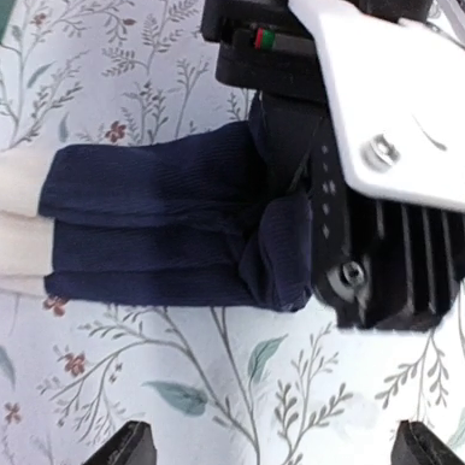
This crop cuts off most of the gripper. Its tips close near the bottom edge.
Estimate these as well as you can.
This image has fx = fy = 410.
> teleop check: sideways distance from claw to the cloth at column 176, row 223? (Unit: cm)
For the cloth at column 176, row 223: 5 centimeters left.
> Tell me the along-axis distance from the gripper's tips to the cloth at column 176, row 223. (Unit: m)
Still 0.11 meters.
